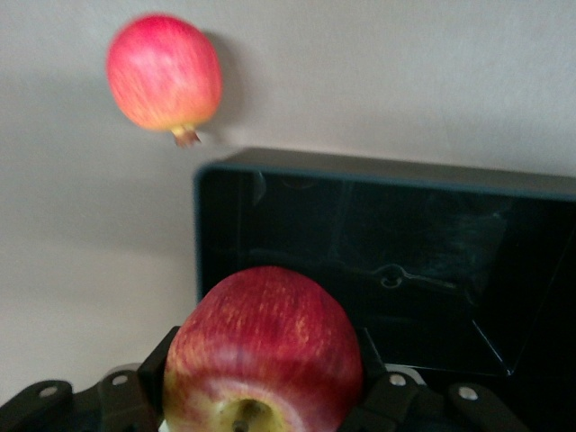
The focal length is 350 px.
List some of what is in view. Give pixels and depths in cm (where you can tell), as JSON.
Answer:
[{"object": "apple", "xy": [263, 346], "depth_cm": 10.8}, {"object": "box", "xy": [378, 171]}]

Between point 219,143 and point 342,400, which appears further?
point 219,143

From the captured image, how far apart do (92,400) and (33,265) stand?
0.33 m

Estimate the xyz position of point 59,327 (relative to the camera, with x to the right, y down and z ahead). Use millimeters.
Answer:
(-262, 121, 391)

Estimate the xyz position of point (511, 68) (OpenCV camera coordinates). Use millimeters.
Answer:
(169, -116, 265)

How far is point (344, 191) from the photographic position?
1.003 ft

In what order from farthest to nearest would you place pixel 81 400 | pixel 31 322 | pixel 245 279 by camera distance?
pixel 31 322
pixel 245 279
pixel 81 400

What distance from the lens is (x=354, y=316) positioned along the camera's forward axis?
35.5 centimetres

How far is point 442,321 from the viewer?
0.35 metres

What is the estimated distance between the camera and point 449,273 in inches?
12.97

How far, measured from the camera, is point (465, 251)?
1.049 ft

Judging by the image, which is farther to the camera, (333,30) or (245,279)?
(333,30)

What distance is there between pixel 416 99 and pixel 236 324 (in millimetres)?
240

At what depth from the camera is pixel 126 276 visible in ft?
1.18

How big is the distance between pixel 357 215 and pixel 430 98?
11.2cm

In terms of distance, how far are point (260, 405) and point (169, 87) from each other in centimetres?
19.1

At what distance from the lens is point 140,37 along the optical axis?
0.21 meters

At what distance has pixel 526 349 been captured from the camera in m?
0.35
